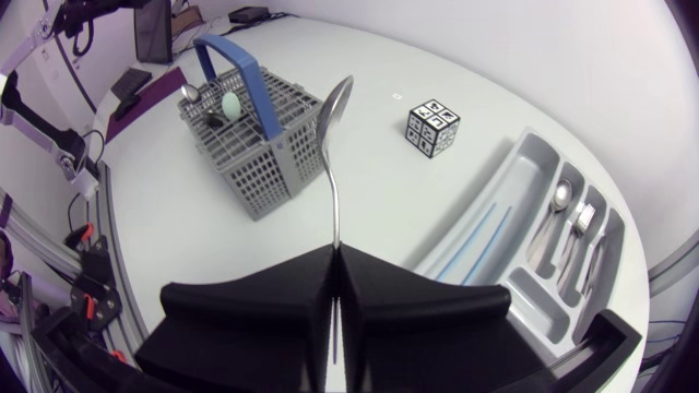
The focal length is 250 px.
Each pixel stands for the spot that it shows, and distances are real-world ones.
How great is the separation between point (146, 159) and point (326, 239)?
460mm

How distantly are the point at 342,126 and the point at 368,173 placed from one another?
4.55 inches

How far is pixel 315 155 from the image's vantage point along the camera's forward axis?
0.33 meters

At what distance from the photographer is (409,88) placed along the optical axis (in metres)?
0.50

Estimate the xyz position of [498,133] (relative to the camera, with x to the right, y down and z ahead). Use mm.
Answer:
(309, -98, 405)

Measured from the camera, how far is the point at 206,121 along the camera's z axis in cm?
26.5

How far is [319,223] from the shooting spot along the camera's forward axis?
1.076 feet

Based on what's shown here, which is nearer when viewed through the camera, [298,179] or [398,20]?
[298,179]

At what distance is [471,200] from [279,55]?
638 mm

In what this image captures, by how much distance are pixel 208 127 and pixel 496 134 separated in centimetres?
48.8

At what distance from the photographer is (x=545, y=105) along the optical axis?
44.5 centimetres

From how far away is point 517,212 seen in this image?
1.004 feet

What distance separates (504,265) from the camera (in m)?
0.23

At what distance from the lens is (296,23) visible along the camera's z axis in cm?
83.9

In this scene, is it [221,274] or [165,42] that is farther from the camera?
[165,42]

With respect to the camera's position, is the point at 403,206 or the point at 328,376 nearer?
the point at 328,376

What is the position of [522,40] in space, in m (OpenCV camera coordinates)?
(0.432, -0.338, 0.392)
